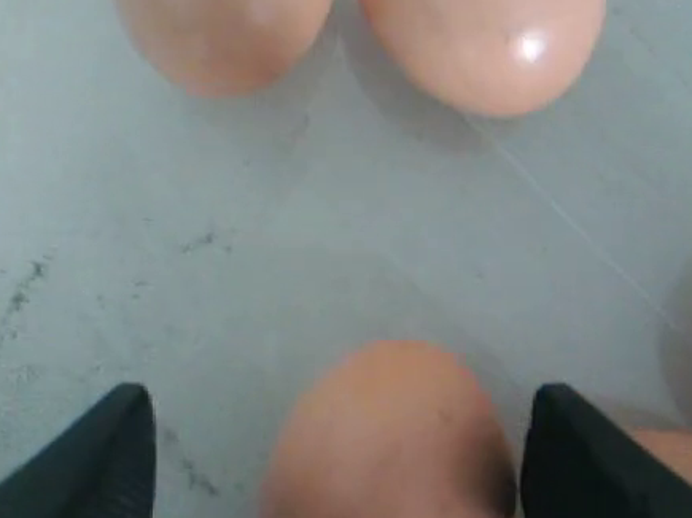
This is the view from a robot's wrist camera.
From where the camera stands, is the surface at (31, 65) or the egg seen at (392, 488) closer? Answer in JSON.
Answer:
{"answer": "egg seen at (392, 488)"}
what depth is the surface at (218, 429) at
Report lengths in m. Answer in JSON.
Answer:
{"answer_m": 0.157}
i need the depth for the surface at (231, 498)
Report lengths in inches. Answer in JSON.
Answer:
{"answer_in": 6.2}
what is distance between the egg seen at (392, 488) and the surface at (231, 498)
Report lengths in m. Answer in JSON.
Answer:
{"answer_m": 0.058}
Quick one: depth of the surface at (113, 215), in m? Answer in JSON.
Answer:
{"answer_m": 0.162}
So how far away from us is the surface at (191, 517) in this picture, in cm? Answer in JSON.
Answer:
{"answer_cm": 15.7}
